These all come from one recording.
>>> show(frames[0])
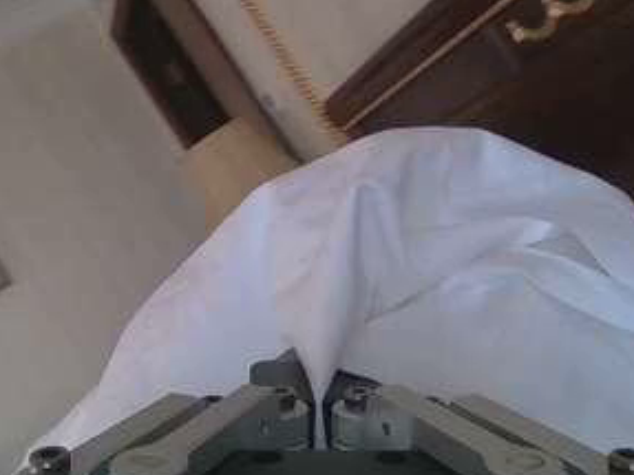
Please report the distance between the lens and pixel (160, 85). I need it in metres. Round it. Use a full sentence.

The photo places pixel (160, 85) at a depth of 3.5 meters.

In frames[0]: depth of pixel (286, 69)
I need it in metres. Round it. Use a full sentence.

Relative to the camera, pixel (286, 69) sits at a depth of 2.3 meters.

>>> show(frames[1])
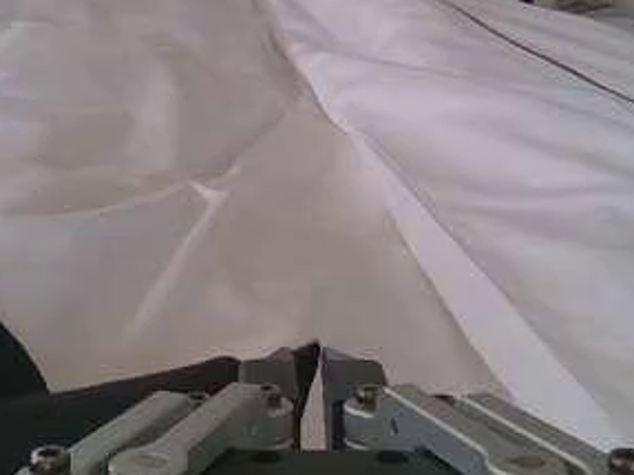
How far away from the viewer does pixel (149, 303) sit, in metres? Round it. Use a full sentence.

In camera coordinates, pixel (149, 303) has a depth of 0.3 meters.

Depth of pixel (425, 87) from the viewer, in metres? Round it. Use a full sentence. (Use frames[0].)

Pixel (425, 87) sits 1.7 meters from the camera.

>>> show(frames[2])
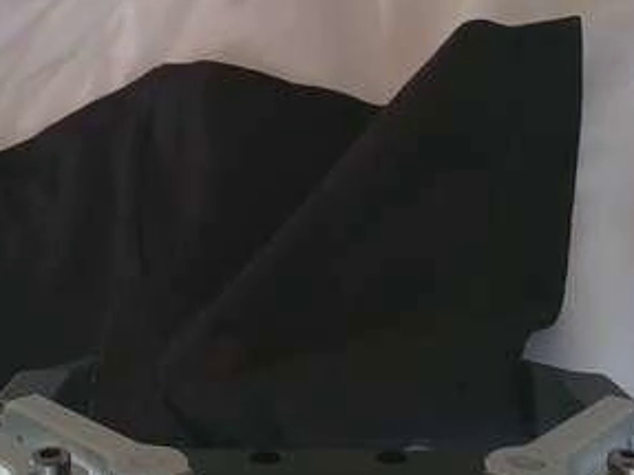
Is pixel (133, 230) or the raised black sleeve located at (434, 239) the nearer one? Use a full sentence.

Out of pixel (133, 230) and the raised black sleeve located at (434, 239), closest to the camera is the raised black sleeve located at (434, 239).

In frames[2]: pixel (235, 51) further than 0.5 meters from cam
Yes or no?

no

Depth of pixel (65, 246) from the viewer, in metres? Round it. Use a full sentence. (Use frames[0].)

Relative to the camera, pixel (65, 246) sits at a depth of 3.5 meters.

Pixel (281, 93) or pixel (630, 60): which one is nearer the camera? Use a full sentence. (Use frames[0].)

Of pixel (281, 93) and pixel (630, 60), the camera is closer to pixel (630, 60).

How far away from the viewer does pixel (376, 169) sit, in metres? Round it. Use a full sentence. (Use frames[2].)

The z-distance from the camera to pixel (376, 169) is 0.3 meters.

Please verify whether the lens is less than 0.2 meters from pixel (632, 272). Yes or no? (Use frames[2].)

no

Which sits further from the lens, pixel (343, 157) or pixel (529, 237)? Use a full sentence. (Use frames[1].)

From the camera's viewpoint, the farther of pixel (529, 237) and pixel (343, 157) is pixel (343, 157).

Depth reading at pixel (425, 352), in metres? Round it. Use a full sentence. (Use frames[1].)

Along the camera's viewing axis, pixel (425, 352) is 0.4 meters out.

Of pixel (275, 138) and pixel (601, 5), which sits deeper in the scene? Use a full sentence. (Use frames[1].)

Ranking pixel (275, 138) and pixel (601, 5) by depth, the farther comes out as pixel (601, 5).

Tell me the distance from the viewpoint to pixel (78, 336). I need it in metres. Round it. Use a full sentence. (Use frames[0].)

Judging by eye, pixel (78, 336) is 3.5 meters from the camera.

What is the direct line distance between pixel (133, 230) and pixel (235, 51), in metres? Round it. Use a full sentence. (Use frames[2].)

Measured point to point, pixel (133, 230) and pixel (235, 51) are 0.1 meters apart.

